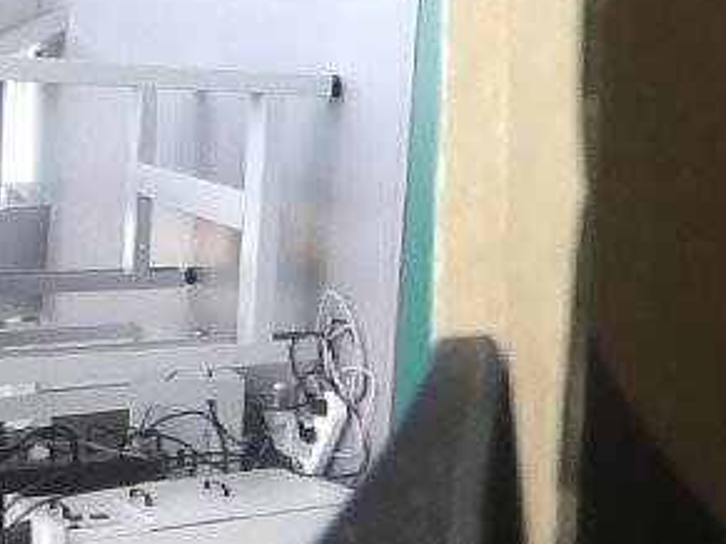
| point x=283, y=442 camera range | 316 centimetres |
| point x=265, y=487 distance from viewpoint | 289 centimetres |
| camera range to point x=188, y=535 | 258 centimetres |
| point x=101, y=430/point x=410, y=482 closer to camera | point x=410, y=482 |
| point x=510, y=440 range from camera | 10 centimetres |
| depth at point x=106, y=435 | 323 centimetres |
